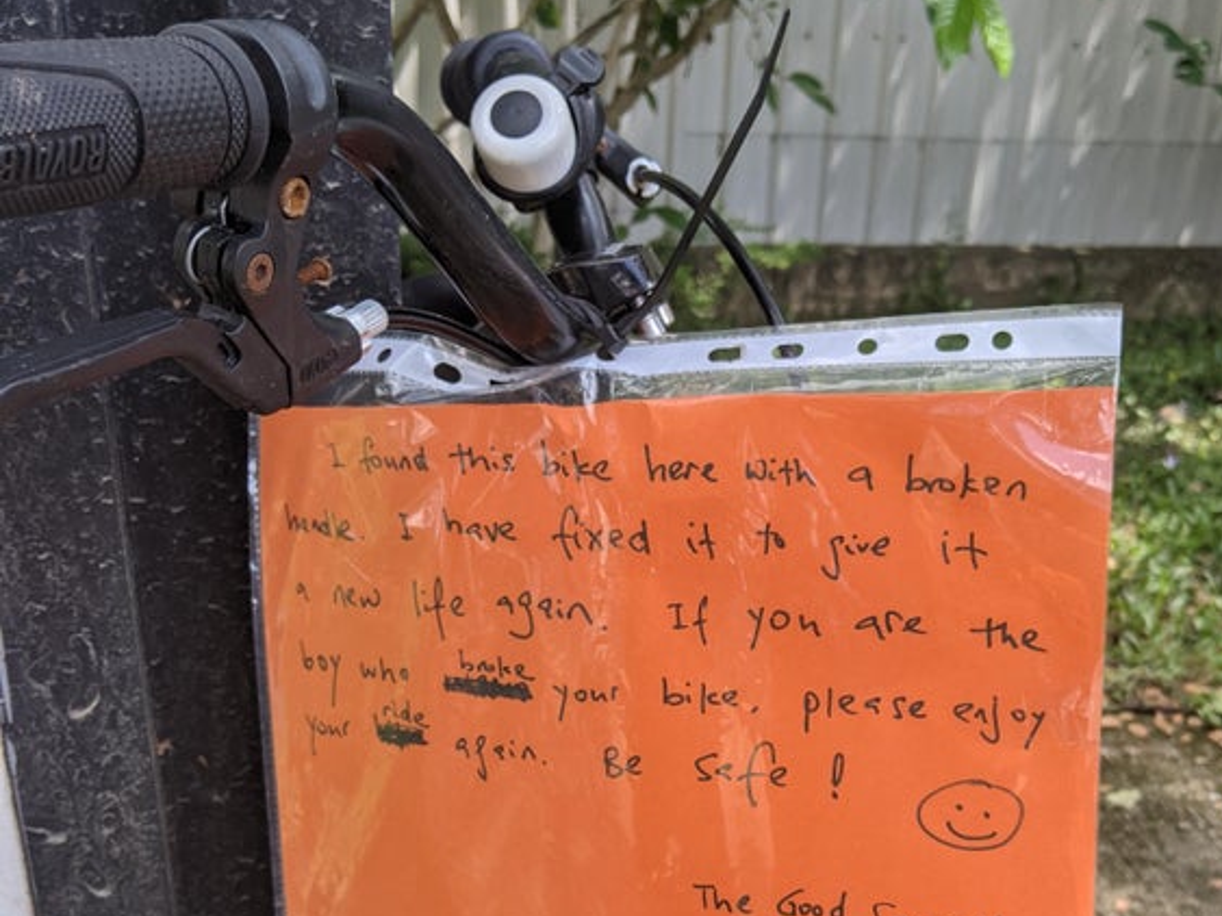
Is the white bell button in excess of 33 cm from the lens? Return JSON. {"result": true}
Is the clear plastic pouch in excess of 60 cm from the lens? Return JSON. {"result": true}
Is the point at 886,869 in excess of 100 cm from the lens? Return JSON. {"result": false}
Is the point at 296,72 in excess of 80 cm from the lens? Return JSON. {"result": false}
